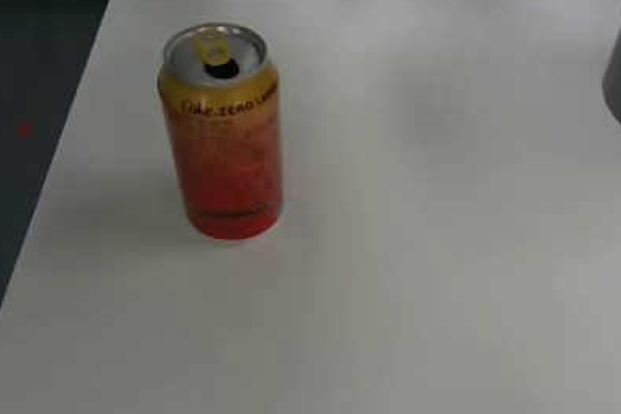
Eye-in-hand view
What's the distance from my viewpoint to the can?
Approx. 0.315m.
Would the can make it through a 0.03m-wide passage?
No.
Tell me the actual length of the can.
Approx. 0.127m.
